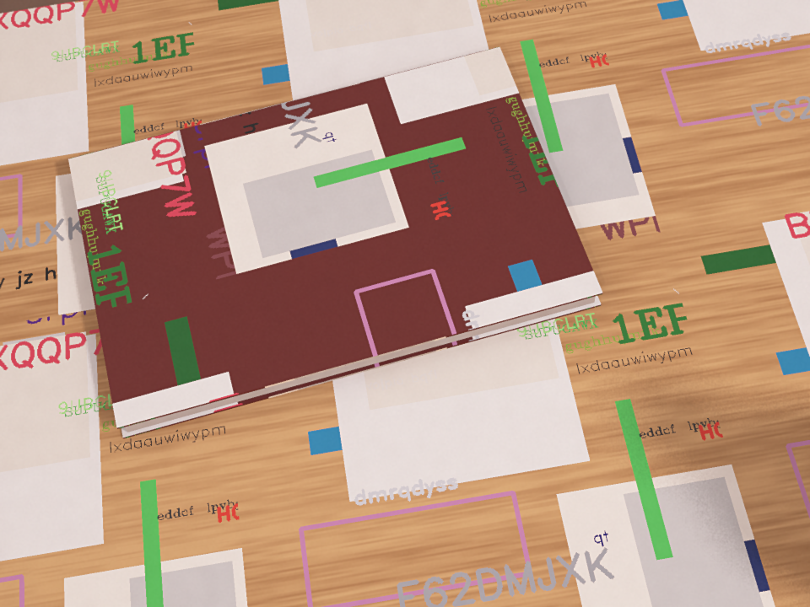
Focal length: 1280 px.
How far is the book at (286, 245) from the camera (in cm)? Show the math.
Physical size ≈ 17.6 cm
Opposite edges: (94, 299), (551, 171)
Size in pixels = √((551 - 94)² + (299 - 171)²) = 475 px
Depth = focal length · physical size / size in pixels = 1280 · 17.6 / 475 = 47.4 cm
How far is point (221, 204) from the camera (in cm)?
48.4
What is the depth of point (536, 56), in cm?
52.2
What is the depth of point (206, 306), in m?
0.46
